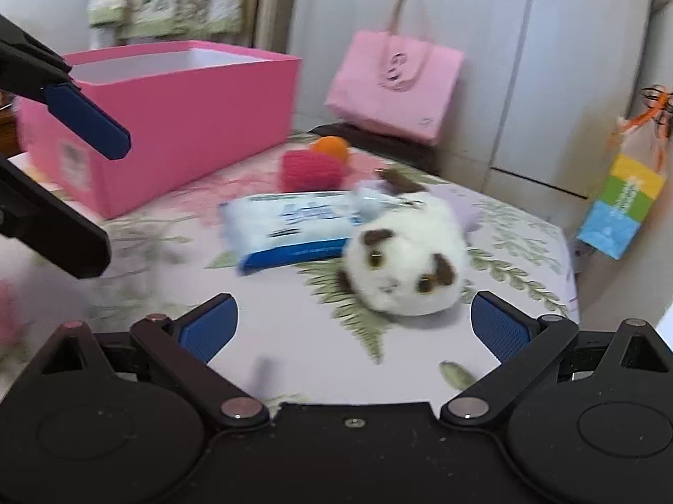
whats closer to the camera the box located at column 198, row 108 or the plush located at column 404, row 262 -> the plush
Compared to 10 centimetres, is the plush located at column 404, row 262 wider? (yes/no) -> no
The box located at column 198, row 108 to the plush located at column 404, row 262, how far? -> about 23.1 centimetres
